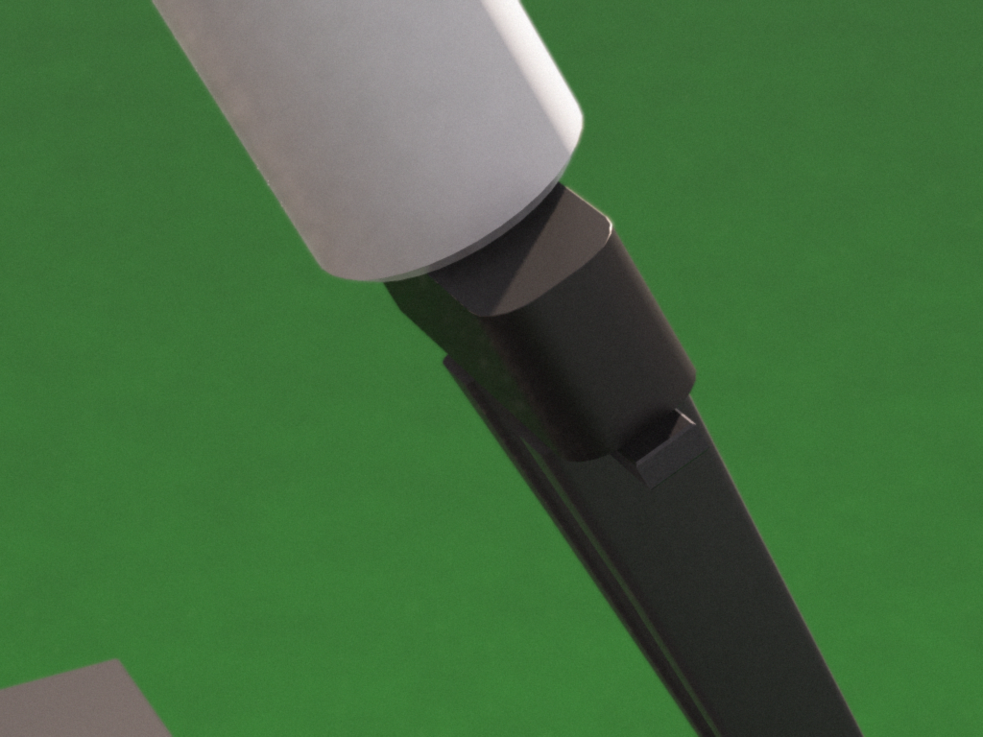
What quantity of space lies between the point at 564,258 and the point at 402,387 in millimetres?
2295

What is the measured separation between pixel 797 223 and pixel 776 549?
1.652 feet

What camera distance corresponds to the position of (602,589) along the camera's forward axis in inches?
26.55

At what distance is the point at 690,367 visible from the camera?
1.964 ft

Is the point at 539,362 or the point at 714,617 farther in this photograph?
the point at 714,617

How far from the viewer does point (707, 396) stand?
2.874m

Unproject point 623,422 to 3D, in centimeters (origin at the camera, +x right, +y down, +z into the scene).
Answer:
(2.1, 0.9, 59.2)

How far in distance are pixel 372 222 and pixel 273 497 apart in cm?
215.1

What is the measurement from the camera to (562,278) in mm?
580

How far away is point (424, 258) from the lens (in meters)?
0.598

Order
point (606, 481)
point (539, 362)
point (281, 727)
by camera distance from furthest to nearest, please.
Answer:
point (281, 727)
point (606, 481)
point (539, 362)

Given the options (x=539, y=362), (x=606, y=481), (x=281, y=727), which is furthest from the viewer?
(x=281, y=727)

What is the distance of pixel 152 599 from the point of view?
262.1cm

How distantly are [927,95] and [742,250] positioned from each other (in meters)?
0.351

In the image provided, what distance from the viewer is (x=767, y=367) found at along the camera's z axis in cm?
291.5

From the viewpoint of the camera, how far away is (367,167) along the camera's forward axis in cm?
59.0

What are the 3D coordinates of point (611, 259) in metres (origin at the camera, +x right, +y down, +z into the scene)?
(0.019, -0.017, 0.583)

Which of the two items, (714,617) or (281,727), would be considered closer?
(714,617)

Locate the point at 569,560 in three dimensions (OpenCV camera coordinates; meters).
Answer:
(0.058, 0.142, 2.674)

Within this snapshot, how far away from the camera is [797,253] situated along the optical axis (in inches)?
121.04

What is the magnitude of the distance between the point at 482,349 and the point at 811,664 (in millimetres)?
99

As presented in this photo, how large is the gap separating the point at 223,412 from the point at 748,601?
7.252 ft

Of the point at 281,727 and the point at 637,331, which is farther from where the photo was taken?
the point at 281,727
